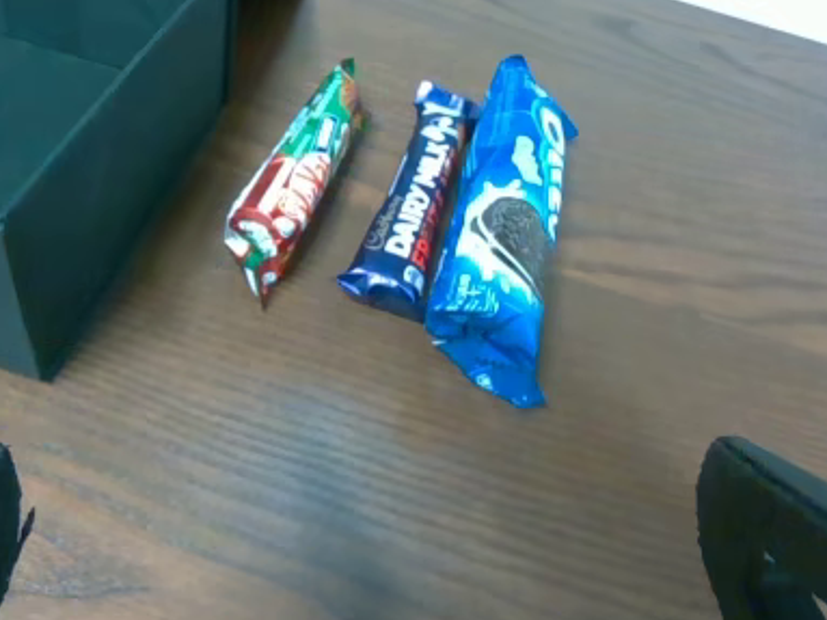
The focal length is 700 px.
### If the Oreo packet located at 486,310 tows the green-and-red packet located at 279,199 behind it, which way is the pair heading in the image, right or left?
Right

### Sliding the green-and-red packet located at 279,199 straight sideways in the image until it meets the Oreo packet located at 486,310, which direction would it travel: right or left?
Right

